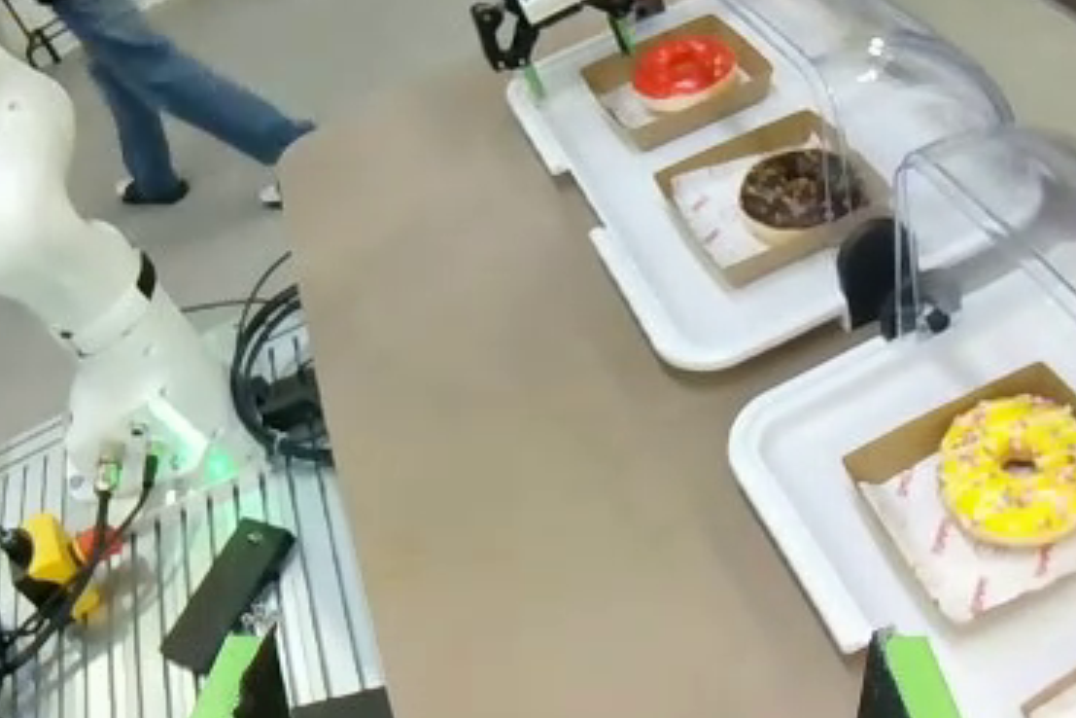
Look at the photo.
The estimated width of the red-iced donut near (683, 74) is 91 millimeters.
The red-iced donut near (683, 74) appears at a camera distance of 898 millimeters.
The z-distance from the camera to the yellow donut near (1022, 471) is 543 millimeters.
Measured point to point, the yellow donut near (1022, 471) and the red-iced donut near (683, 74) are 492 millimeters apart.
